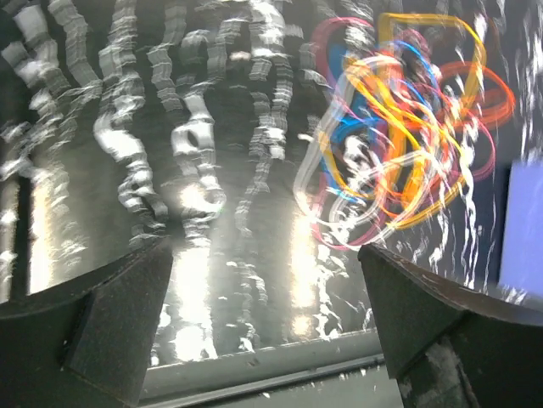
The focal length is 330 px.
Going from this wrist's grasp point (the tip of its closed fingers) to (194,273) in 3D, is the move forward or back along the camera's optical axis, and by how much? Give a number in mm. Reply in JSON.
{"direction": "forward", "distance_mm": 122}

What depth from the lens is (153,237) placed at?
0.839 ft

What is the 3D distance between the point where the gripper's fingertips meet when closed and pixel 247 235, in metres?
0.14

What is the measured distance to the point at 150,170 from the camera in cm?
25.2

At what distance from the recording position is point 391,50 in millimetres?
342

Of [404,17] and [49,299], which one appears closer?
[49,299]

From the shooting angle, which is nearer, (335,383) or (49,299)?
(49,299)

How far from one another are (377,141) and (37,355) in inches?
13.10

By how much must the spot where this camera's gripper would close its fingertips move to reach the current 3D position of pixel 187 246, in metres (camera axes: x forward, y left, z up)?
(0.118, 0.067, -0.012)

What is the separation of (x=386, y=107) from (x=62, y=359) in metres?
0.35

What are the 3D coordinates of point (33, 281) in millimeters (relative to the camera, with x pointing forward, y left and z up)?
(225, 164, -51)

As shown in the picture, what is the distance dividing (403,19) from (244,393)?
1.329 ft

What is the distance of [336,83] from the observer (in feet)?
1.04

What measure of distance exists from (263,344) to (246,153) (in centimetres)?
17.3

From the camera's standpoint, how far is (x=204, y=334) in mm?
278

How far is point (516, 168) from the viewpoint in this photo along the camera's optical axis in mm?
427

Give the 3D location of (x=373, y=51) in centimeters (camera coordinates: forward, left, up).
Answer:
(33.3, -10.2, 15.8)

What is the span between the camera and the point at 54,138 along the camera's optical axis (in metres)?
0.23

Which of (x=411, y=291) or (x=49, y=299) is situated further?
(x=411, y=291)

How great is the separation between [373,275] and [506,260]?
1.327 feet

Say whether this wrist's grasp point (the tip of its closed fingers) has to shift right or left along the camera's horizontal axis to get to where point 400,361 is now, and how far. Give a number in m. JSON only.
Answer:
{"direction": "right", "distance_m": 0.044}

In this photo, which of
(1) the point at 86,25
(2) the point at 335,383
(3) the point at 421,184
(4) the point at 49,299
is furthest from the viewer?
(3) the point at 421,184

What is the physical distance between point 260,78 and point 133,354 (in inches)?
9.48

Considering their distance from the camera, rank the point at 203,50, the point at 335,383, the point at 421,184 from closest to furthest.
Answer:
the point at 203,50, the point at 335,383, the point at 421,184

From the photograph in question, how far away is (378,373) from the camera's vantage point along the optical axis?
360 mm

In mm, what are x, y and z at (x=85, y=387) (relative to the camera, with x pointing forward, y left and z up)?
(78, 45, -43)

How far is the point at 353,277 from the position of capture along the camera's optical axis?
340 millimetres
